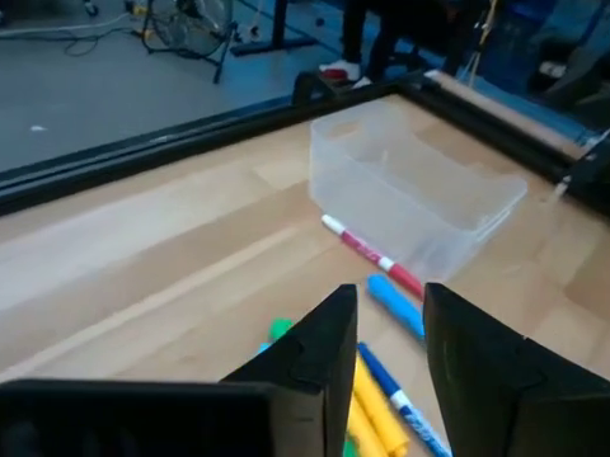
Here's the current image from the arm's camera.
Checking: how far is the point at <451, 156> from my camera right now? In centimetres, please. 56.9 centimetres.
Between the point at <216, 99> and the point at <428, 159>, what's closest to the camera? The point at <428, 159>.
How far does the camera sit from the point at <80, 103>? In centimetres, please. 214.1 centimetres.
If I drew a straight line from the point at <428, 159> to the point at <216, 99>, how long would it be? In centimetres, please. 212.9 centimetres.
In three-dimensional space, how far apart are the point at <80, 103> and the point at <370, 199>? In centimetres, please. 219.7 centimetres.
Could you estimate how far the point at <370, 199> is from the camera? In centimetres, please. 37.6 centimetres.
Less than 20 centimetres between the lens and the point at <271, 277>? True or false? False.
